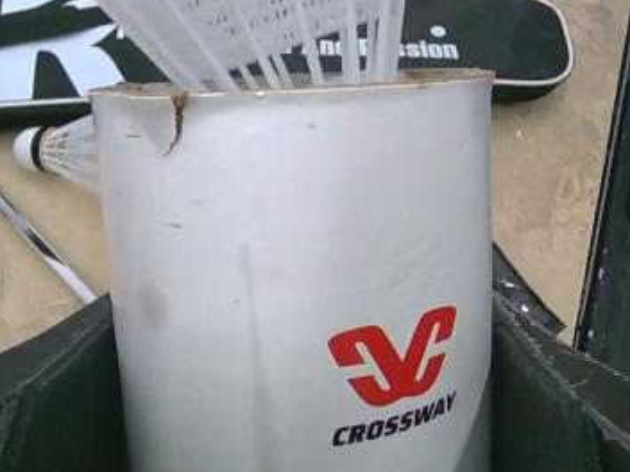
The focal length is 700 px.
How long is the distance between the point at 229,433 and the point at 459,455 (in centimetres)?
3.5

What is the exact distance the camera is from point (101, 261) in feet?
1.329

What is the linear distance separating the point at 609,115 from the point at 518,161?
0.089m

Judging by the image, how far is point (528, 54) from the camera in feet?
1.554

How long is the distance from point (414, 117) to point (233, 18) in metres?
0.030

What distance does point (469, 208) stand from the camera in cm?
9.9

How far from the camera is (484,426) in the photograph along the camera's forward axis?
0.367ft

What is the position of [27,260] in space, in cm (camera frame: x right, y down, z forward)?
(-16.1, 1.3, 40.2)

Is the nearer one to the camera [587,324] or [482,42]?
[587,324]

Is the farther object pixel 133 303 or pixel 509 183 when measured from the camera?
pixel 509 183

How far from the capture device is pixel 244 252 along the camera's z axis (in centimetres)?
8.8

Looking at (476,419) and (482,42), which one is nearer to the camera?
(476,419)

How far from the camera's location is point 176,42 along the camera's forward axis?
98 millimetres

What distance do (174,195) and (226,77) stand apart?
20 mm

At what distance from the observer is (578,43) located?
0.521 m

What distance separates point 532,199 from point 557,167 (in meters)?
0.034

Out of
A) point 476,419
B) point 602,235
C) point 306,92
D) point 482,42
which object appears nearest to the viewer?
point 306,92

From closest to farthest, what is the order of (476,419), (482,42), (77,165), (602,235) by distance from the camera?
1. (476,419)
2. (77,165)
3. (602,235)
4. (482,42)

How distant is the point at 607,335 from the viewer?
403 mm

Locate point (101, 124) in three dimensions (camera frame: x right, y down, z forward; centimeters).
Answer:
(-2.9, -1.5, 9.6)

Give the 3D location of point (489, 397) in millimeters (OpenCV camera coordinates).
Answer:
(28, 26, 114)

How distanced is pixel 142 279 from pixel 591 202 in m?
0.411

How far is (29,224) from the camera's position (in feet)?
1.310
